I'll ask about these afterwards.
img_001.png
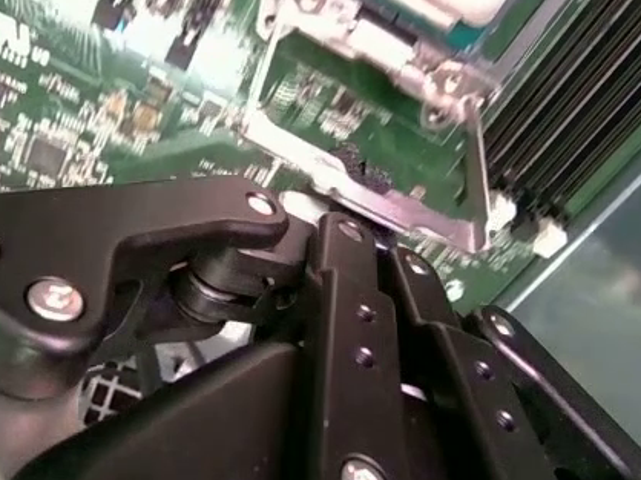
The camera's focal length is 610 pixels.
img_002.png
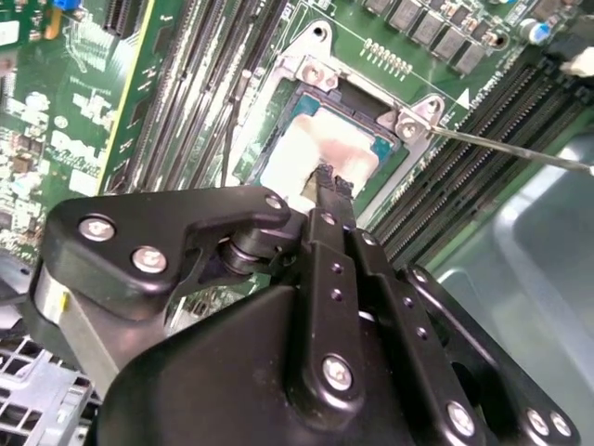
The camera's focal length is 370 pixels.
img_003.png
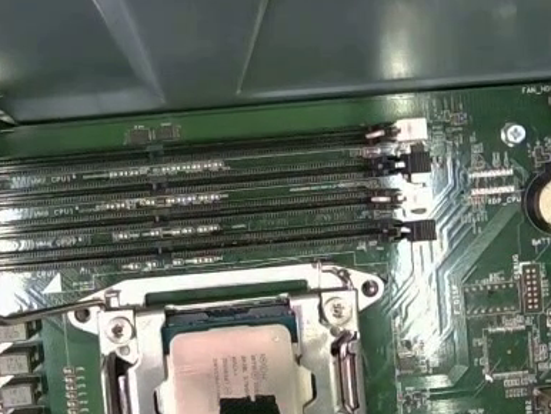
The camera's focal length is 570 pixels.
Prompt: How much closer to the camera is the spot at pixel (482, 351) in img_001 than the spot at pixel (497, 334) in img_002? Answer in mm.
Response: 56 mm

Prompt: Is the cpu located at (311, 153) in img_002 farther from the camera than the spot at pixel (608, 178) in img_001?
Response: nope

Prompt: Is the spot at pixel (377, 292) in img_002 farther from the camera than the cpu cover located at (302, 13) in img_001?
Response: nope

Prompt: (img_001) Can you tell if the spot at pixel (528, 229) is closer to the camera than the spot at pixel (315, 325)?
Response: nope

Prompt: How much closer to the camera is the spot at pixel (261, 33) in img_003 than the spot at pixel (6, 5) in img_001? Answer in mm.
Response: 58 mm

